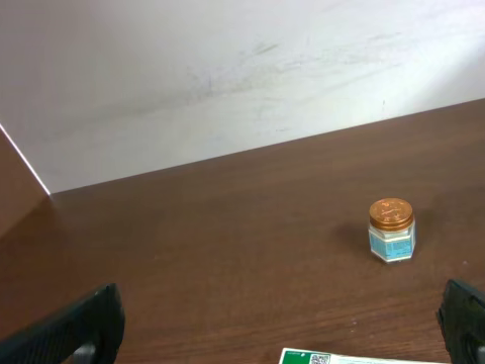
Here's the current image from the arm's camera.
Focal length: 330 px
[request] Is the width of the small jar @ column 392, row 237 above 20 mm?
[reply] Yep
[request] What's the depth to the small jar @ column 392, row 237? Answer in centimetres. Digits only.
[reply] 30.0
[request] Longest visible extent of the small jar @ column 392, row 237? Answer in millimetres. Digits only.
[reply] 60
